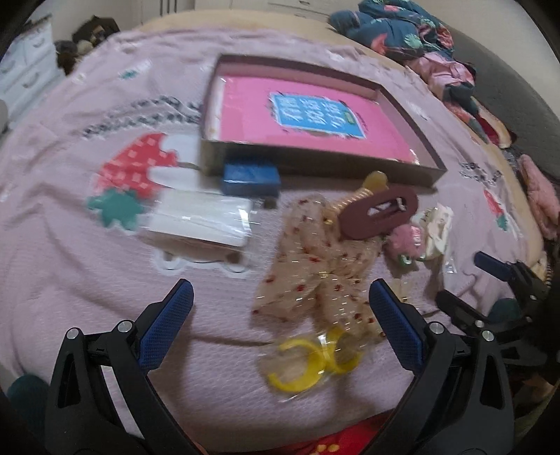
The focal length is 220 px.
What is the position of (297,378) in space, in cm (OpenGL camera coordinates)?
(1.1, -9.8, -11.0)

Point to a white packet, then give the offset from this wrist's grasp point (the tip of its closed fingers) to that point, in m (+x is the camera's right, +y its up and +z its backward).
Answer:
(203, 217), offset (-0.051, 0.039, -0.009)

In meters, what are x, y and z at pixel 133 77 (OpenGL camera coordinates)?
(-0.237, 0.236, -0.226)

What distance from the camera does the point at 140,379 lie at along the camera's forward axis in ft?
0.13

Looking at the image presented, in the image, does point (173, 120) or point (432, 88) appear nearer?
point (173, 120)

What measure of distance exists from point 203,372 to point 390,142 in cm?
34.5

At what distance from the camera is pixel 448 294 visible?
4.89 inches

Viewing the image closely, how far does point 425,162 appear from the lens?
259 millimetres

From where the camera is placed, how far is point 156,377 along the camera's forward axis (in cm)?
9.3

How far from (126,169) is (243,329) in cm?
17.2

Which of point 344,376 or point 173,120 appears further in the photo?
point 173,120

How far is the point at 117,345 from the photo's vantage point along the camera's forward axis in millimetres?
51

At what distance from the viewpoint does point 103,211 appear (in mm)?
129

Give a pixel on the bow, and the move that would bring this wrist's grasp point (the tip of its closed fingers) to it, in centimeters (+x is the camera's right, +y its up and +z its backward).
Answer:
(315, 265), offset (2.1, 1.0, 0.5)

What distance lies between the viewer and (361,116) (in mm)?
290

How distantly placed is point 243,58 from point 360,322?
1.201ft

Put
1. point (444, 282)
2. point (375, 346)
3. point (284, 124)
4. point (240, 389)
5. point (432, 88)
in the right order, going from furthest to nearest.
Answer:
point (432, 88) > point (284, 124) > point (444, 282) > point (375, 346) > point (240, 389)

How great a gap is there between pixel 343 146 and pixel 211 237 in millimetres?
189

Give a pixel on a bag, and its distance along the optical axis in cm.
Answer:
(308,360), 11.7 cm

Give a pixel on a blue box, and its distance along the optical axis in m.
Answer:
(250, 178), 0.157 m

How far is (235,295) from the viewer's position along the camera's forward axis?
133mm
